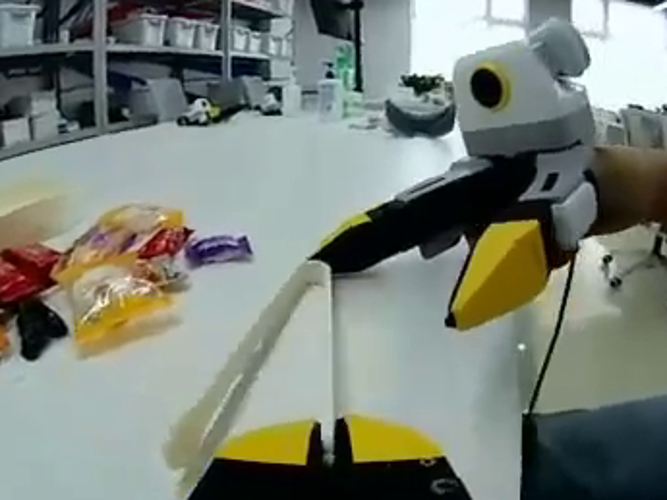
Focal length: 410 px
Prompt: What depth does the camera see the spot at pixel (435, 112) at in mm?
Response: Approx. 920 mm.

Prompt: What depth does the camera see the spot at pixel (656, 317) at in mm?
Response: Approx. 1590 mm.

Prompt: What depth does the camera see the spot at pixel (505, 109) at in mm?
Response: Approx. 203 mm.

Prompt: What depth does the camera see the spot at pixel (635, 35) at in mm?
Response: Approx. 3517 mm.

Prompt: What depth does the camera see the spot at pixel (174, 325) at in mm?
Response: Approx. 188 mm.

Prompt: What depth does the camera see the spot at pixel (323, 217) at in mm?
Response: Approx. 348 mm.

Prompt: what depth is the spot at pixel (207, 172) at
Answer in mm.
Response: Approx. 531 mm.

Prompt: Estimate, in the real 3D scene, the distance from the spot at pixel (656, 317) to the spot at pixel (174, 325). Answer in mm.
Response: Approx. 2253 mm.

